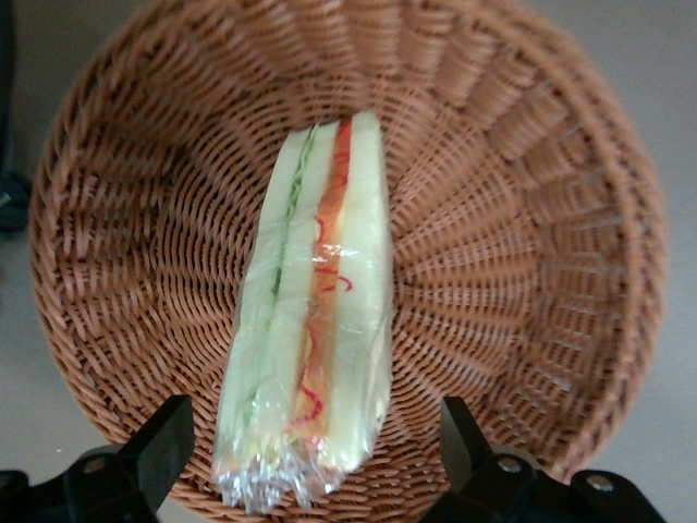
What's the distance from my viewpoint to the triangular white-bread sandwich @ (317, 328)? A rough figure will do. Answer: ~14 cm
